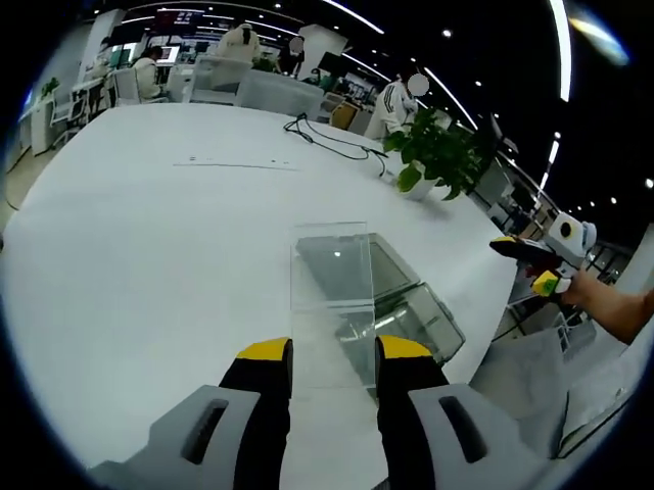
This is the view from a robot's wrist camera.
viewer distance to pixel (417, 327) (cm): 29.0
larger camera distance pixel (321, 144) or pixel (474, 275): pixel (321, 144)
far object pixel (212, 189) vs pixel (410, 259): pixel (410, 259)
